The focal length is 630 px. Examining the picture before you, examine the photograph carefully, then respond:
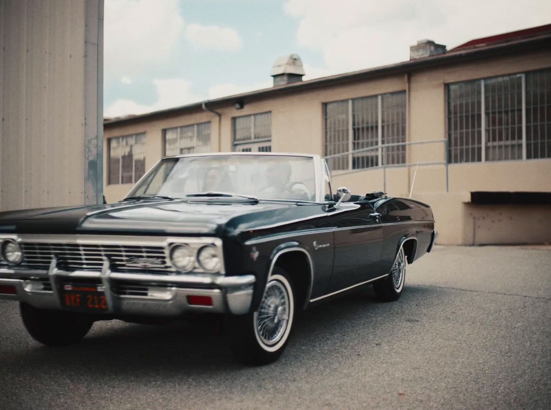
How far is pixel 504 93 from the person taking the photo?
49.2ft

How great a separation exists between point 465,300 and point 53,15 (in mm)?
6138

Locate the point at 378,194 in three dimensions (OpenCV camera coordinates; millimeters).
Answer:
(1105, -109, 6797)

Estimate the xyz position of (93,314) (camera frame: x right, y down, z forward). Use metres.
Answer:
(-1.25, 0.75, 4.34)

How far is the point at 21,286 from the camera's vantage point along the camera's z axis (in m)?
4.13

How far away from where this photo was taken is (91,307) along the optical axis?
3.91 metres

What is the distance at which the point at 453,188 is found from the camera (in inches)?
617

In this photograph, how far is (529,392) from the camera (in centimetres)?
372

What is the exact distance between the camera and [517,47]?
14508 mm

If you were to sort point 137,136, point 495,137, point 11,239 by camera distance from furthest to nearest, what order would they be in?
1. point 137,136
2. point 495,137
3. point 11,239

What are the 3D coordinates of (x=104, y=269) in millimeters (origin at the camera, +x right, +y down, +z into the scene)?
(-1042, 392, 3859)

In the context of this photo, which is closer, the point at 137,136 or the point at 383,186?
the point at 383,186

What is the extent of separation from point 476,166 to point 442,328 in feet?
34.8

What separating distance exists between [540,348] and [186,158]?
3.30 meters

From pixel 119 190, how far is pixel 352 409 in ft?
80.8

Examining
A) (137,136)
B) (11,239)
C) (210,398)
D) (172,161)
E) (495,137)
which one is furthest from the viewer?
(137,136)

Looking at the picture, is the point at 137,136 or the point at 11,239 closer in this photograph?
the point at 11,239

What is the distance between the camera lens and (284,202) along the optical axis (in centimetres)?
493

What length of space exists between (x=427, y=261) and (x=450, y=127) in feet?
20.0

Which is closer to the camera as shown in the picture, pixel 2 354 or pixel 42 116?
pixel 2 354

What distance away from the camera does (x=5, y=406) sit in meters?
3.45

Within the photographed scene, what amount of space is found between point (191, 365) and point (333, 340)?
4.16ft

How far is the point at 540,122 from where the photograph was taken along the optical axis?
14.4m
